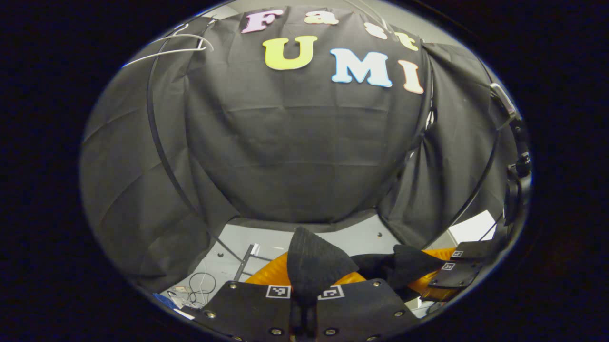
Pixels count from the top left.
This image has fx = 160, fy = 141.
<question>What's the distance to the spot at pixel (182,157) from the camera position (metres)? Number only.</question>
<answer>0.695</answer>
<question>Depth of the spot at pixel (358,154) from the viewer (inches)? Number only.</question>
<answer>31.6</answer>
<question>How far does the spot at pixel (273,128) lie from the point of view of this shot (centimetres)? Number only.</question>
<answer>75.4</answer>
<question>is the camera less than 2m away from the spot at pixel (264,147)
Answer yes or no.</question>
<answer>Yes</answer>
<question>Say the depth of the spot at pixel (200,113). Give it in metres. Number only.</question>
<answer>0.666</answer>
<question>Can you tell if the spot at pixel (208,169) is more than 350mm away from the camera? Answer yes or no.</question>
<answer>Yes</answer>
